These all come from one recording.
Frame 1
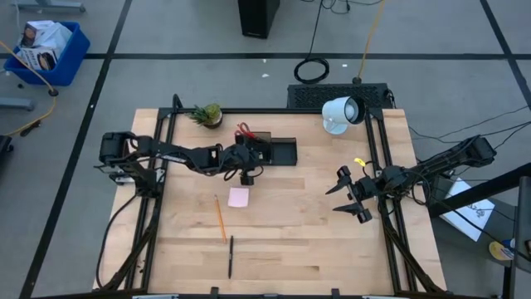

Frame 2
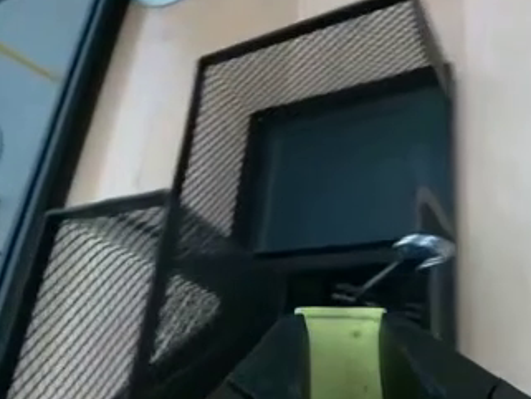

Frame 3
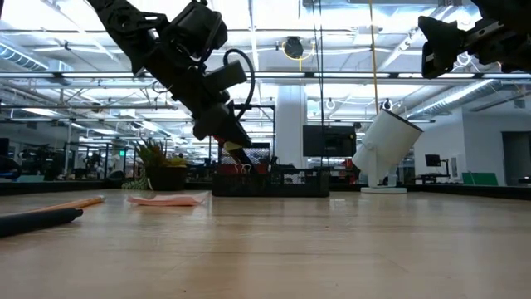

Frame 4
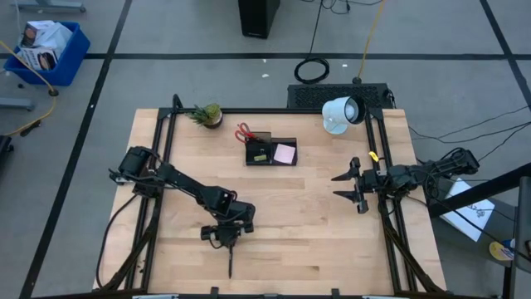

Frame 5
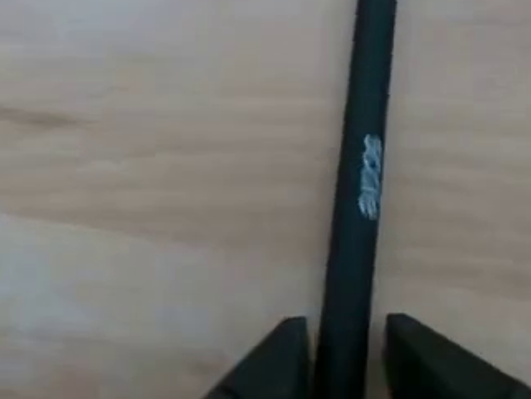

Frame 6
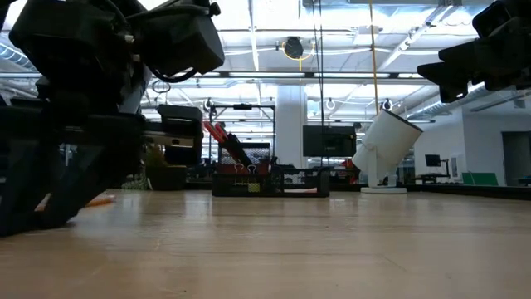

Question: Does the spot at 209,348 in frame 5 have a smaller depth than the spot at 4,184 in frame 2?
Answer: yes

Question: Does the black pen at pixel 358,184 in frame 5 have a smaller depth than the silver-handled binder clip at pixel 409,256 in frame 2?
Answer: yes

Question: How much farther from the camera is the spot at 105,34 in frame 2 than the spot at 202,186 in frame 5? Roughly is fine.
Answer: 292mm

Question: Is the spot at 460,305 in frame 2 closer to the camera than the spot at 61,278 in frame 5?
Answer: no

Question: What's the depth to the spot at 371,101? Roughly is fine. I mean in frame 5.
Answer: approx. 115mm

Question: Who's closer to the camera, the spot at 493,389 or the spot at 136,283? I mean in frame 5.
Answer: the spot at 493,389

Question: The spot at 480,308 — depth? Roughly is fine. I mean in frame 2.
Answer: approx. 182mm

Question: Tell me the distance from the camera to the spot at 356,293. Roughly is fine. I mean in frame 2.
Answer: approx. 169mm

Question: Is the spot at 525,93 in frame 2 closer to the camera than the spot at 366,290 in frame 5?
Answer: no

